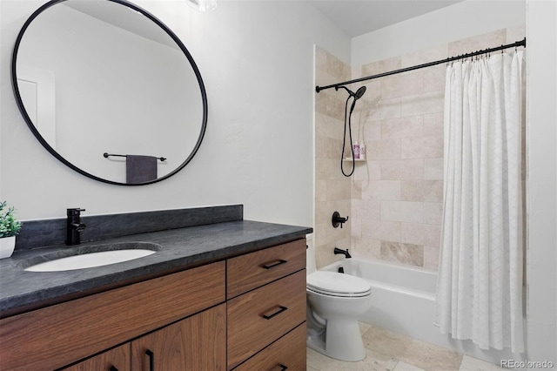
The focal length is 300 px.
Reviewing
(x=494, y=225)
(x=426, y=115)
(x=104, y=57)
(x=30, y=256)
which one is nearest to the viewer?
(x=30, y=256)

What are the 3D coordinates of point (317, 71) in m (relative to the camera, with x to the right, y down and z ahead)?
(0.32, -0.95, 2.53)

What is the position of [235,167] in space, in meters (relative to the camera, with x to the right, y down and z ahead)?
(-0.26, -0.11, 1.83)

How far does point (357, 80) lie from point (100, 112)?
190 cm

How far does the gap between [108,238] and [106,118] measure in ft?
1.66

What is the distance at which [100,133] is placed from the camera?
126cm

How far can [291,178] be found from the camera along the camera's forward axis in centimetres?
227

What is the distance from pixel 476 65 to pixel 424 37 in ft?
2.50

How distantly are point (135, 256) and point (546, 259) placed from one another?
1902 mm

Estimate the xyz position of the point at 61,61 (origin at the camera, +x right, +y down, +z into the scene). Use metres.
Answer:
(-0.84, -0.48, 1.16)

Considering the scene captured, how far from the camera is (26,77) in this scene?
1.08 metres

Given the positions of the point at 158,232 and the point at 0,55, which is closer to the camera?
the point at 0,55

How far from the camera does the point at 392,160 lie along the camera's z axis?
2785 mm

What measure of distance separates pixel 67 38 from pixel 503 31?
2.81 metres

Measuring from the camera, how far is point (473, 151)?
202cm

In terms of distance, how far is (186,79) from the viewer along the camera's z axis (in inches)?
61.9

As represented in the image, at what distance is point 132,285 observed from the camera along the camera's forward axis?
31.7 inches

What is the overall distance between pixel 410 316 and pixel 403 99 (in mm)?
1816

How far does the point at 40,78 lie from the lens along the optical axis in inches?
43.7

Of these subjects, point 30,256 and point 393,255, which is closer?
point 30,256

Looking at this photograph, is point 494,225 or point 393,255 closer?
point 494,225

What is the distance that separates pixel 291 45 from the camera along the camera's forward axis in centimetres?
228

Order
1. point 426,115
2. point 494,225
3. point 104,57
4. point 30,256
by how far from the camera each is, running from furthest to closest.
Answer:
point 426,115 > point 494,225 > point 104,57 > point 30,256
